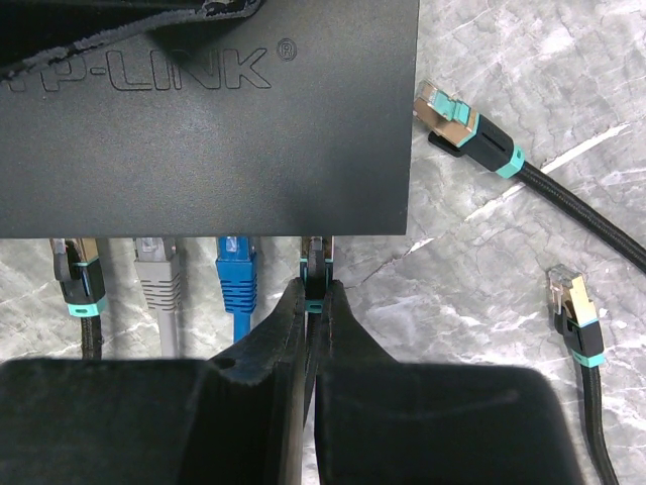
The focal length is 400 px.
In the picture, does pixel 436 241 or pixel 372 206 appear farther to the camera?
pixel 436 241

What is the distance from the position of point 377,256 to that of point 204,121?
0.08 meters

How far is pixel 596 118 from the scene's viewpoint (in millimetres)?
137

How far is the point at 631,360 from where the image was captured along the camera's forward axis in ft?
0.56

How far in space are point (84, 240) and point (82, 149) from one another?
46 millimetres

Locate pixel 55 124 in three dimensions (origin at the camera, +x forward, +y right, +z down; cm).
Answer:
(11.0, -7.7, -3.2)

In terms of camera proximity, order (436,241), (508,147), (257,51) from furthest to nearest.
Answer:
(436,241)
(508,147)
(257,51)

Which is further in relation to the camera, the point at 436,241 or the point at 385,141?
the point at 436,241

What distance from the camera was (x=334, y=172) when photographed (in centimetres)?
11.6

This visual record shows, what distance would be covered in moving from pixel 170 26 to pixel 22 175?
0.06m

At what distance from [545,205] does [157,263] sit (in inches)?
5.77

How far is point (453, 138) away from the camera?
0.13m

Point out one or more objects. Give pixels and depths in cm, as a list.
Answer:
- teal-collared plug (317, 265): 13.7 cm
- switch (212, 152): 11.3 cm

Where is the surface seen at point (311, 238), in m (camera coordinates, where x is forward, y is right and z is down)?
(0.138, -0.007, -0.001)

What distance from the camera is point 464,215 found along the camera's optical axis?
0.490 ft

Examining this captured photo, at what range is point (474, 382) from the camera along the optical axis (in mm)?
33

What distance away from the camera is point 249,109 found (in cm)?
11.0

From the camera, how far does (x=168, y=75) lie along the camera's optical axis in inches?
4.20
